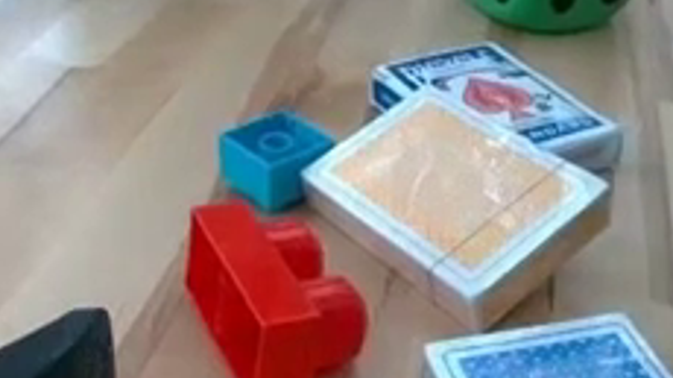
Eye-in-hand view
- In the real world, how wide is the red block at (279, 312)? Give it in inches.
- About 1.6 in
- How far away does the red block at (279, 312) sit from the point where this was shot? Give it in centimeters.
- About 27.3 cm
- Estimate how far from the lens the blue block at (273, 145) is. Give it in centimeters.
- About 37.4 cm
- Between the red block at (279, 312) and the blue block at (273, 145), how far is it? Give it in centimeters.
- About 11.4 cm
